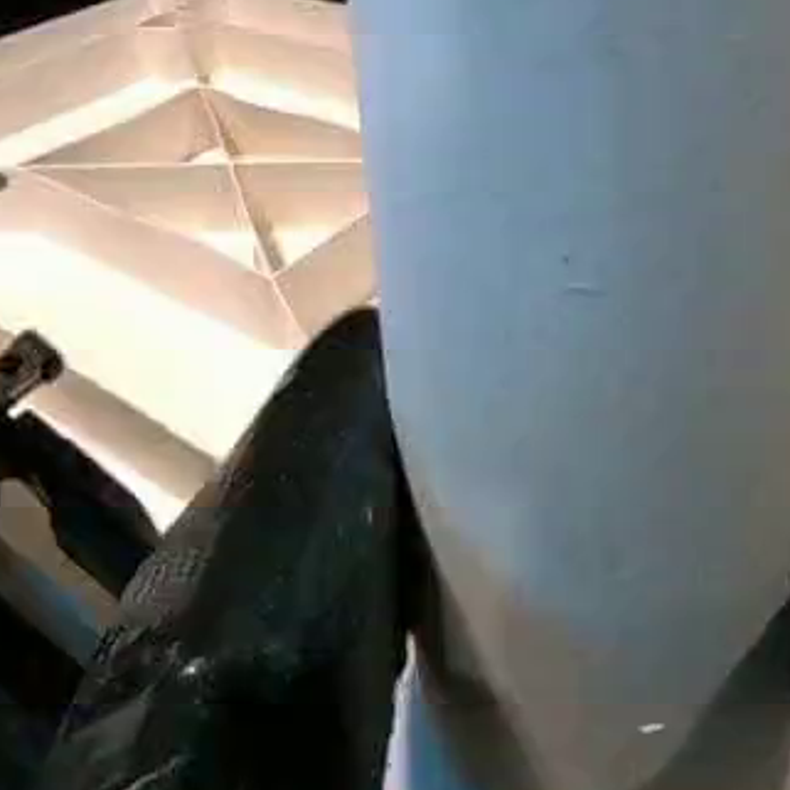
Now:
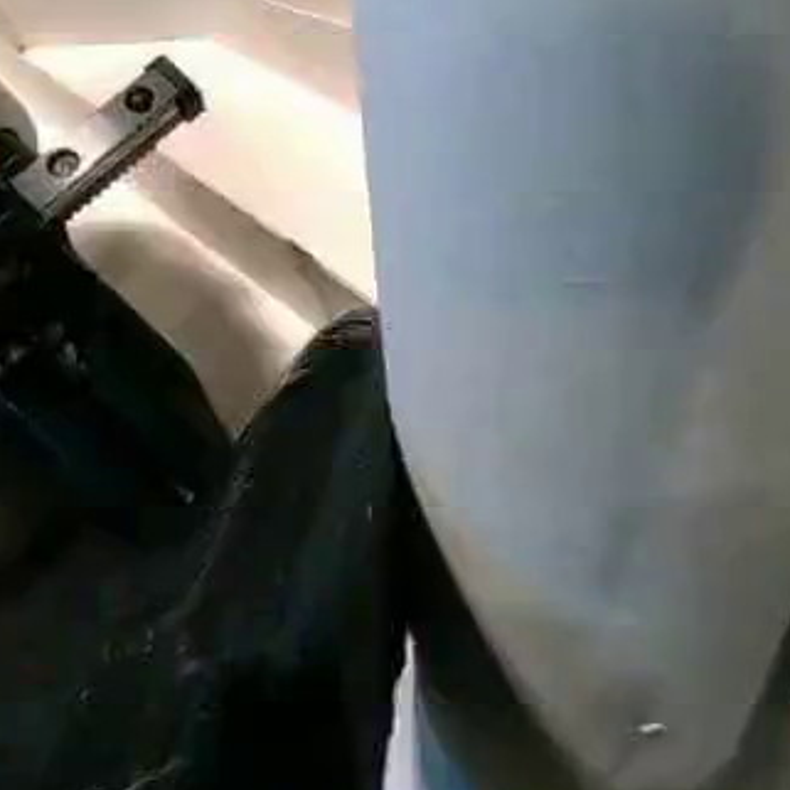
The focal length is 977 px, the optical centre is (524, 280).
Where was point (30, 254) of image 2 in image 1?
out of view
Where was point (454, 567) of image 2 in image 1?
on the gripper
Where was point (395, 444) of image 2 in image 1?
on the gripper
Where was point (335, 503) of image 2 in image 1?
on the gripper
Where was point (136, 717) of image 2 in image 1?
on the gripper
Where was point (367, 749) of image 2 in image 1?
on the gripper
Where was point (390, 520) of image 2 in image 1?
on the gripper
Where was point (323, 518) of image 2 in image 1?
on the gripper
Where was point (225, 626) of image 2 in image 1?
on the gripper
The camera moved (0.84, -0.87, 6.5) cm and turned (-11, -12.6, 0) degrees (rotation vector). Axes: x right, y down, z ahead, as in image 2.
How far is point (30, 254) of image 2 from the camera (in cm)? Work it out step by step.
Match in image 1: out of view, so can't triangulate
Depth ≈ 18.6 cm
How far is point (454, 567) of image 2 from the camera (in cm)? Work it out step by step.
Match in image 1: it moves with the camera, so can't triangulate
Depth ≈ 7.1 cm
